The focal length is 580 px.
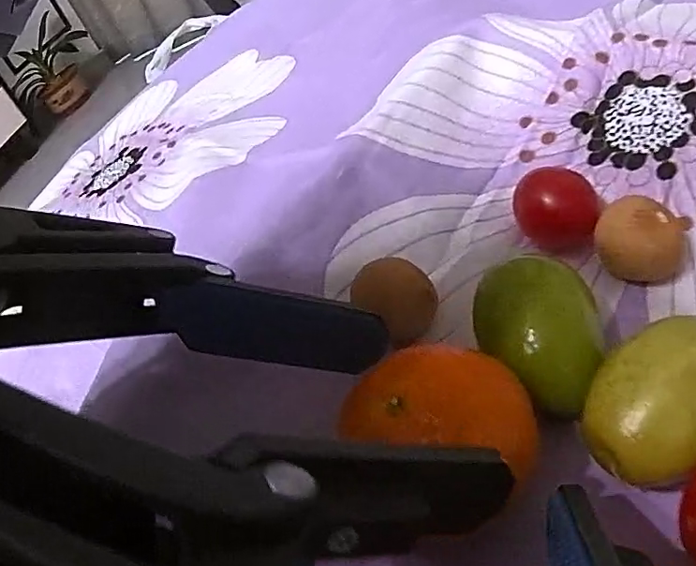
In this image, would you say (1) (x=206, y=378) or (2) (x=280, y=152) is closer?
(1) (x=206, y=378)

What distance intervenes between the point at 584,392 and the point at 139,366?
0.457 feet

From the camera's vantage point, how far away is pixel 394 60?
11.66 inches

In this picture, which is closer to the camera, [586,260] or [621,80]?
[586,260]

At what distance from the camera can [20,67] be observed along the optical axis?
1869mm

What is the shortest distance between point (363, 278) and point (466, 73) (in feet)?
0.370

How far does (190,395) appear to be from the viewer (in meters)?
0.172

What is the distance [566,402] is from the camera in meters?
0.127

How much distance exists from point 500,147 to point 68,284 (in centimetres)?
16.2

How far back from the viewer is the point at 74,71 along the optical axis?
1.959 m

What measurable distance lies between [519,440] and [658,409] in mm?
30

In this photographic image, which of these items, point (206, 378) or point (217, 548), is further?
point (206, 378)

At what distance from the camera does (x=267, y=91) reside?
0.336 metres

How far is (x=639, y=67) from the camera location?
0.192 m

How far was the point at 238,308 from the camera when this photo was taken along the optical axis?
133mm

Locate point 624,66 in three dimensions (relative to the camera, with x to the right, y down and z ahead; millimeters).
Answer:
(103, -88, 195)

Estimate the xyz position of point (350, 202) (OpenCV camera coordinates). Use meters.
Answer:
(0.001, -0.028, 0.197)

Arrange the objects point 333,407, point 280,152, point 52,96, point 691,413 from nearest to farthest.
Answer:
point 691,413 < point 333,407 < point 280,152 < point 52,96

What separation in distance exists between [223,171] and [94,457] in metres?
0.225

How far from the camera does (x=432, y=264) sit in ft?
0.610

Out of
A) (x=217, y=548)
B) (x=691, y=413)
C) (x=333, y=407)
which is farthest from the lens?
(x=333, y=407)

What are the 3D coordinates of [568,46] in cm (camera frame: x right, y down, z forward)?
(8.7, -10.1, 21.3)

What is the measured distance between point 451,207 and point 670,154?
0.080 meters
